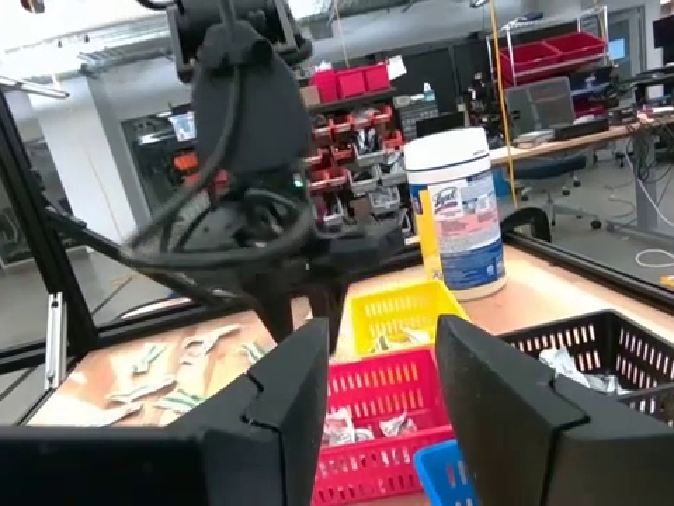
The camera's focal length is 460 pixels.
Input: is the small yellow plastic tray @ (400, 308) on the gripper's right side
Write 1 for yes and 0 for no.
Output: 1
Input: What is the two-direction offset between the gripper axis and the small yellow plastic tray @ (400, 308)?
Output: right: 6.4 cm, down: 18.7 cm
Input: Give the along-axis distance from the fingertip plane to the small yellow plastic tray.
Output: 37.9 cm
